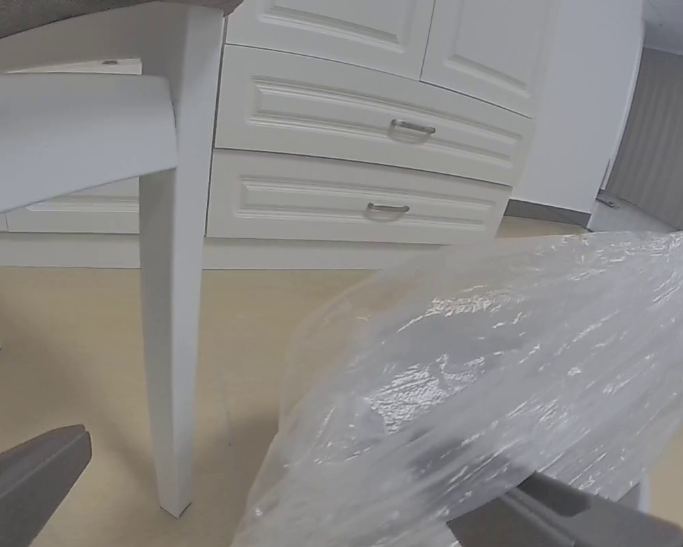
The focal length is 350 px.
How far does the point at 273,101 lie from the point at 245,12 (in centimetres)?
16.1

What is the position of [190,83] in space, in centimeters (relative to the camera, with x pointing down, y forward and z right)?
(-7.8, 12.2, -5.8)

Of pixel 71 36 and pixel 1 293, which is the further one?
pixel 1 293

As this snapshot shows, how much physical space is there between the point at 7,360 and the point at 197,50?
518 millimetres

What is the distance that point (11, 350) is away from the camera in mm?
364

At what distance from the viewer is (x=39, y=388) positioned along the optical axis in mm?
338

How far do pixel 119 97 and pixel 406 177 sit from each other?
733 millimetres

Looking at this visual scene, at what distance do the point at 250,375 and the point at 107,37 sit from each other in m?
0.458

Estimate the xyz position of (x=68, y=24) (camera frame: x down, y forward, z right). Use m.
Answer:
(-0.130, 0.118, -0.131)

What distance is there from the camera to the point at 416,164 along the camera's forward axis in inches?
30.02

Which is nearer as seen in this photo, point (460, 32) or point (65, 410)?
point (65, 410)

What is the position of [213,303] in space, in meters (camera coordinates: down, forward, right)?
(0.056, 0.620, -0.234)

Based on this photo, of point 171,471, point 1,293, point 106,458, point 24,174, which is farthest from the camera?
point 1,293

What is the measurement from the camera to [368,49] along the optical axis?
598 mm

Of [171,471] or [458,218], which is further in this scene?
[458,218]

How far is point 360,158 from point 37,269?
2.303 ft

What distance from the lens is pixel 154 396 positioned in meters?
0.205

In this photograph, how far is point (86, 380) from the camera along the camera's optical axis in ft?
1.247

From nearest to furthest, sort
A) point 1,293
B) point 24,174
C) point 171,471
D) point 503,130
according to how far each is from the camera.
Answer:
point 24,174
point 171,471
point 1,293
point 503,130

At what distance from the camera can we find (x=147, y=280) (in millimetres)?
165

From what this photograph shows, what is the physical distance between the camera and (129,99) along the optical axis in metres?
0.099

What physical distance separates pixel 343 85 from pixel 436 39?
235 mm

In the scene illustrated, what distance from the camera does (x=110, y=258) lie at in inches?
23.72
